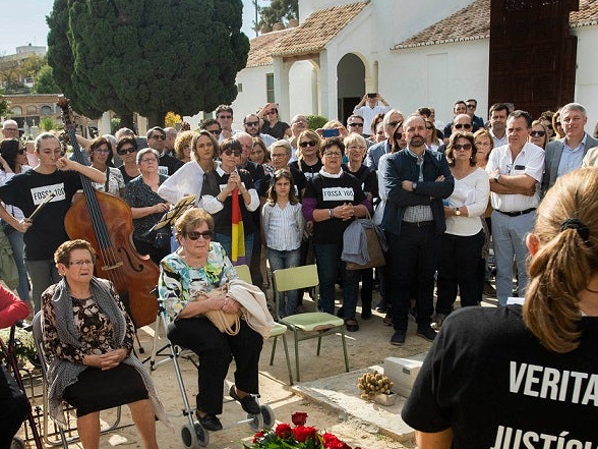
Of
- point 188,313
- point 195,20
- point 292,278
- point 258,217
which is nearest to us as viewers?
point 188,313

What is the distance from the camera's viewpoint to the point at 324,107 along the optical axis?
28033 mm

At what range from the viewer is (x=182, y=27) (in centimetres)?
2577

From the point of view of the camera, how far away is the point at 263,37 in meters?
34.7

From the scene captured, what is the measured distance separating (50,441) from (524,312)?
4.85 m

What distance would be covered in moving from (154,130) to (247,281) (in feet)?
14.9

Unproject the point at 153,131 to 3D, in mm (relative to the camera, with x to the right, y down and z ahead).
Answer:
(-1925, -1197, 10060)

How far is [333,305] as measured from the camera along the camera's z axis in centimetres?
797

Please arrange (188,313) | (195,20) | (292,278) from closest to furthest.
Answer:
(188,313) < (292,278) < (195,20)

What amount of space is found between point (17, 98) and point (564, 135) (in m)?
47.0

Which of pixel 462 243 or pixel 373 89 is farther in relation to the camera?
pixel 373 89

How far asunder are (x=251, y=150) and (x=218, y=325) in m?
3.52

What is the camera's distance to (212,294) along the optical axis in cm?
544

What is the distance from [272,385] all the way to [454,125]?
135 inches

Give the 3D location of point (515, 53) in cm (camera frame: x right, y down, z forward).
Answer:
(437, -341, 1539)

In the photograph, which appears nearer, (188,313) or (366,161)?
(188,313)

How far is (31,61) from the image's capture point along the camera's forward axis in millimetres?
74110

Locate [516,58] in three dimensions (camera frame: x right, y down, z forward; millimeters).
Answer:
(4401, -3312, 15409)

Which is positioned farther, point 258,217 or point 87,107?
point 87,107

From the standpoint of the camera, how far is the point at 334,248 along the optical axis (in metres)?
7.69

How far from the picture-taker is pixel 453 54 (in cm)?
2409

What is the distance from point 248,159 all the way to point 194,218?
3.27m

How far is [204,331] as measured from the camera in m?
5.43
